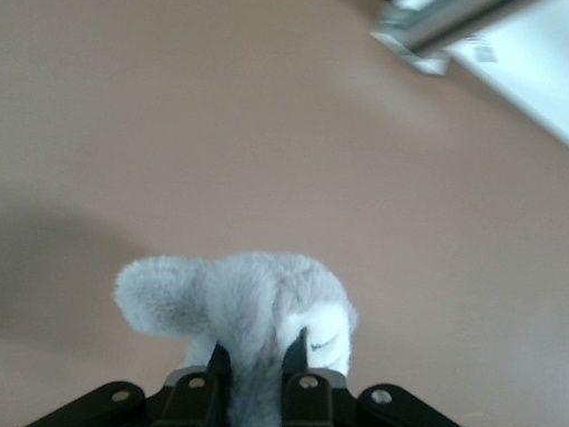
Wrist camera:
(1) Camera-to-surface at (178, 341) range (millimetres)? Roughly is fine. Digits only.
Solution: 341
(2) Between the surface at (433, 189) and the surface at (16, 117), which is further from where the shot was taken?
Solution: surface at (433, 189)
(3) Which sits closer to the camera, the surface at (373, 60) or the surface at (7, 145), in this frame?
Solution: surface at (7, 145)
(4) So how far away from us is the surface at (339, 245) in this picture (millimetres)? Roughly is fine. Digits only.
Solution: 400
